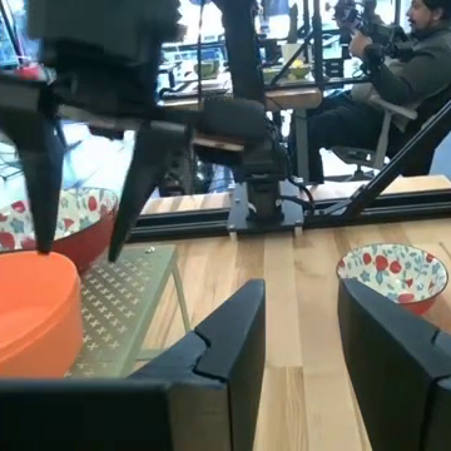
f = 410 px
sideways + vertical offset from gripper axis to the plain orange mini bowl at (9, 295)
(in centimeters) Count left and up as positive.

[+18.2, -7.7]

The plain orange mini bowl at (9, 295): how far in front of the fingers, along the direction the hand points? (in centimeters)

14.0

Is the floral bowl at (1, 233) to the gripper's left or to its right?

left

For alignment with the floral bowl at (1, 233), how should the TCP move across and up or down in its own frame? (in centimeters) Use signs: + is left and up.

[+25.2, -7.3]

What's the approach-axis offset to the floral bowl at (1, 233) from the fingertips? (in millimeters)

245

